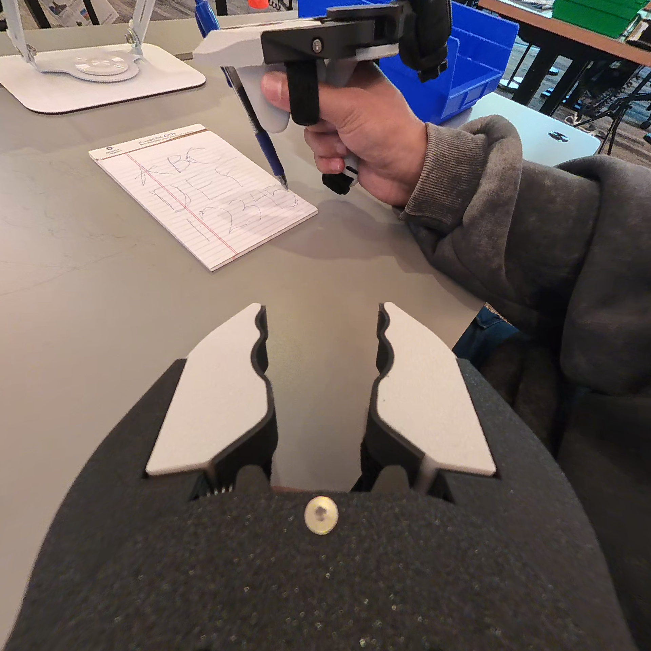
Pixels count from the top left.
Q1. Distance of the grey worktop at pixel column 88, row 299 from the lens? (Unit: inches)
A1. 7.8 inches

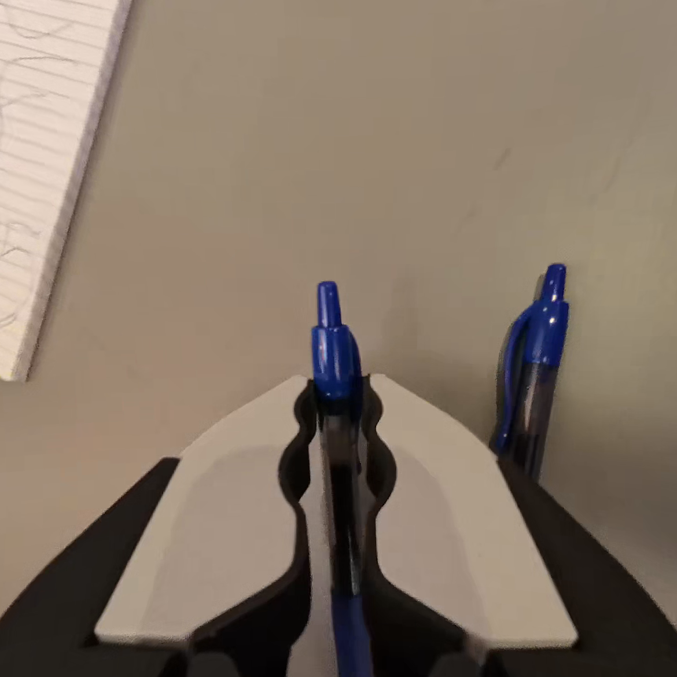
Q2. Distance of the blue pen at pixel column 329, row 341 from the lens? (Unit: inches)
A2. 4.7 inches

